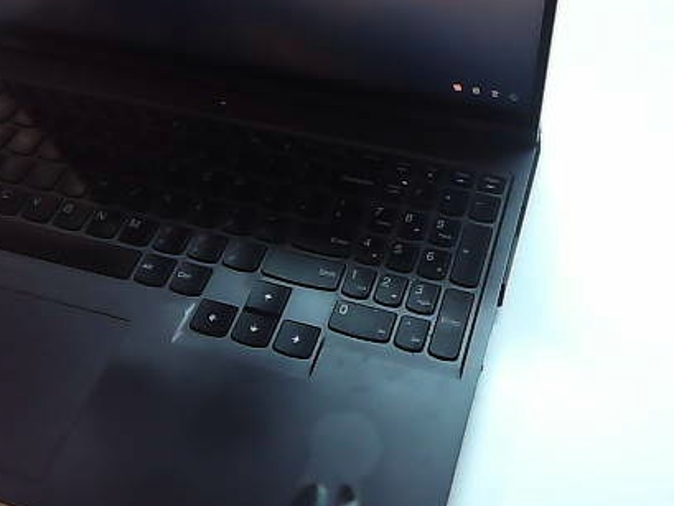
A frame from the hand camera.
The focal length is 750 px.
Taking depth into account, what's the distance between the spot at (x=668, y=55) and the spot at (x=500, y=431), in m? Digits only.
0.257
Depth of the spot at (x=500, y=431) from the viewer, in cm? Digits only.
32.4
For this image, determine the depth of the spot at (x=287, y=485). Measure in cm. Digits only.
30.8
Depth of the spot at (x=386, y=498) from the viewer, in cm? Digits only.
29.9
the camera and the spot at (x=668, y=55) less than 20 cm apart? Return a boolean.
false
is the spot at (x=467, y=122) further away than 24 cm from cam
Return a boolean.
true
